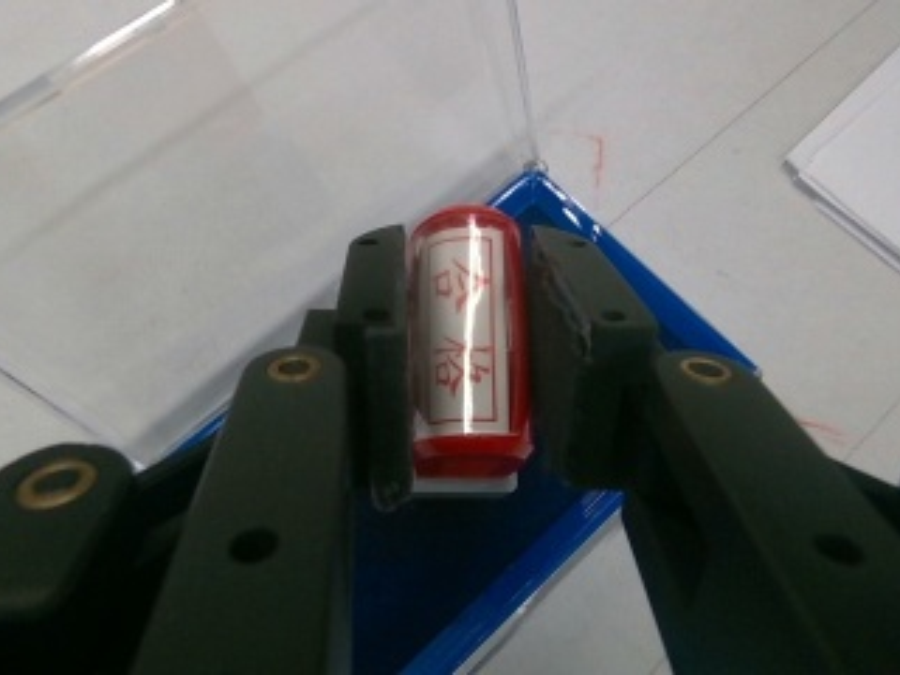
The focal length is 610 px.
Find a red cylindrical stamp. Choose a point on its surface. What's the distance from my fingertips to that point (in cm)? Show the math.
Where the fingertips would meet: at (451, 311), depth ≈ 10.8 cm
Red cylindrical stamp: at (468, 338), depth ≈ 10.4 cm
Ahead = object depth - fingertip depth = 10.4 - 10.8 = -0.4 cm
Right of the fingertips ≈ 0.3 cm
Down from the fingertips ≈ 0.5 cm
Straight-line distance = √(ahead² + right² + down²) = √((-0.4)² + 0.3² + 0.5²) = 0.7 cm
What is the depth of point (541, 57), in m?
0.21
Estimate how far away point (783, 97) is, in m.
0.20
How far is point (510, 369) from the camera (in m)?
0.10
